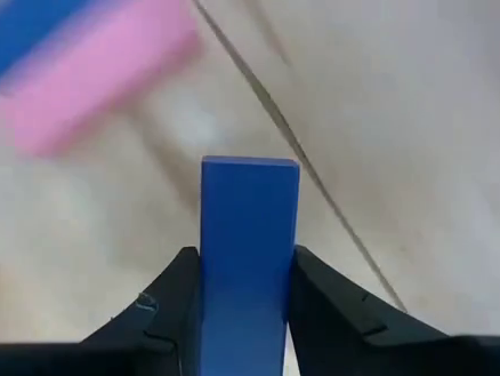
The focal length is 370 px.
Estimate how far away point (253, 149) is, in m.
0.138
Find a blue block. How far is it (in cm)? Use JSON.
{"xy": [250, 186], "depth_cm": 8.9}
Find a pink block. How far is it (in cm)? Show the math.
Position in the image: (115, 49)
Endpoints: (67, 26), (119, 100)
Apparent size = sqrt((119 - 67)**2 + (100 - 26)**2) = 90 px
True size ~ 2.9 cm
Distance from the camera = focal length * true size / apparent size = 370 * 2.9 / 90 = 11.9 cm
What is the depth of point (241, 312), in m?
0.093
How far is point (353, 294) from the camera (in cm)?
7.6
